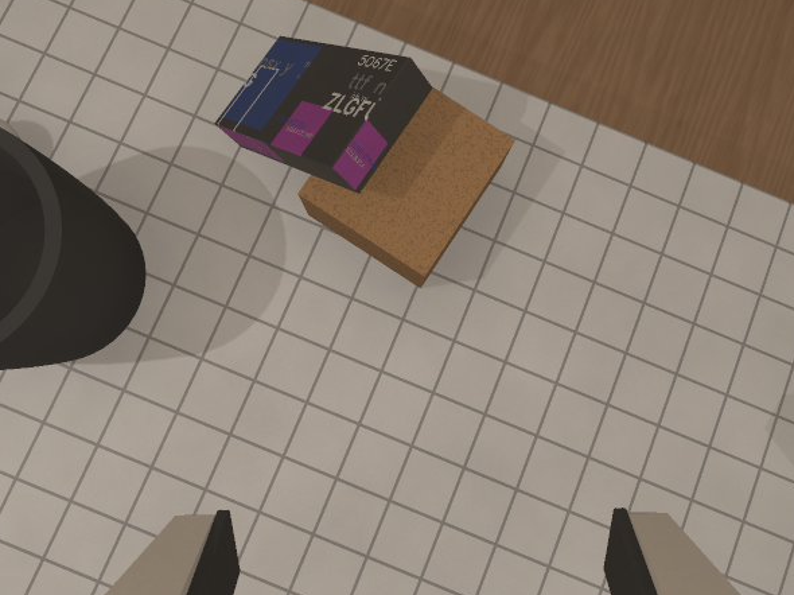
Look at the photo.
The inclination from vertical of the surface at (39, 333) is 1 degree.
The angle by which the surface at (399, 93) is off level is 50 degrees.
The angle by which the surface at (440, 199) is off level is 0 degrees.
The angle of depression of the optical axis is 83 degrees.
